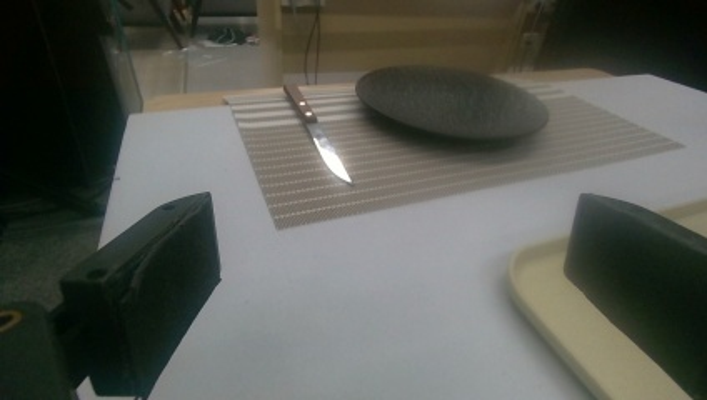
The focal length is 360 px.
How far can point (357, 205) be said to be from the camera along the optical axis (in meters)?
0.266

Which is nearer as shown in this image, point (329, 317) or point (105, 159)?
point (329, 317)

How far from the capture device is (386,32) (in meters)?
1.572

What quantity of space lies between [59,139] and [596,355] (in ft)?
4.522

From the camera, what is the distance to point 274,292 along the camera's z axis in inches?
7.87

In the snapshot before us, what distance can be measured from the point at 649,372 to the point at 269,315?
0.190 metres

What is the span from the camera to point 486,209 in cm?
27.5

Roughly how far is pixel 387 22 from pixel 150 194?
1.524 metres

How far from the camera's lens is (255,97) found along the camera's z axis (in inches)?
16.55

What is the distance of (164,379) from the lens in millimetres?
159

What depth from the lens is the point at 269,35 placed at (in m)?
1.542

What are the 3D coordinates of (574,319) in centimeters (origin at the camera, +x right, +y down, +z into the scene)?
(12.1, 6.5, 19.6)

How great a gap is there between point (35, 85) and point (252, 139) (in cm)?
105.4

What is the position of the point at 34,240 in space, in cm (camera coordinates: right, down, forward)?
(-97.3, 12.4, 109.3)

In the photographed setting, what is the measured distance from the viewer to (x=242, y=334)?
0.179 m

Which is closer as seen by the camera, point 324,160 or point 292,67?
point 324,160

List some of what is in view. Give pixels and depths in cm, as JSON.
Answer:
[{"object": "knife", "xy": [317, 134], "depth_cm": 34.7}, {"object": "plate", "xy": [449, 100], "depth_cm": 42.8}]

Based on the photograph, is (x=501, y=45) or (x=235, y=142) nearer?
(x=235, y=142)
